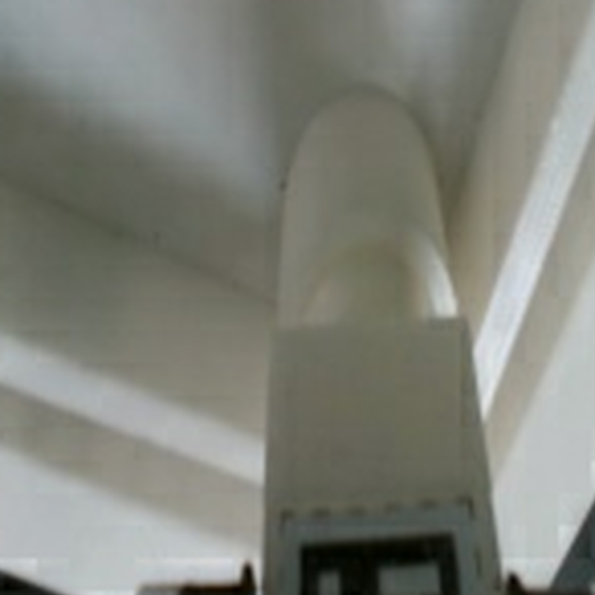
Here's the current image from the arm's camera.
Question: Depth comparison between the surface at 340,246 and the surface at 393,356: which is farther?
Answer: The farther one is the surface at 340,246.

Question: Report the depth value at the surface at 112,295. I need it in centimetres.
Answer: The camera is 14.0 centimetres from the surface at 112,295.

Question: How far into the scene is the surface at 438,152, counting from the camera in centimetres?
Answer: Roughly 13.8 centimetres.

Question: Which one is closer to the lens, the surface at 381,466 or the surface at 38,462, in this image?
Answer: That would be the surface at 381,466.

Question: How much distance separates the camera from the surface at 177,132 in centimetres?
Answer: The surface at 177,132 sits about 13.8 centimetres away.

